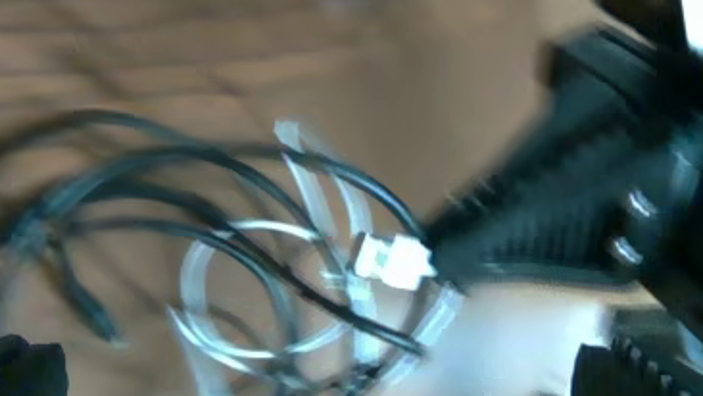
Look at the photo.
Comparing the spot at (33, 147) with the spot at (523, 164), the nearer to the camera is the spot at (523, 164).
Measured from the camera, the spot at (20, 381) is 8.9 cm away.
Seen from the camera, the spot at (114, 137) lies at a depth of 27.4 cm.
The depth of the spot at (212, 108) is 32.6 cm.
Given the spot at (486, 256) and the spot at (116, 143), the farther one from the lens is the spot at (116, 143).
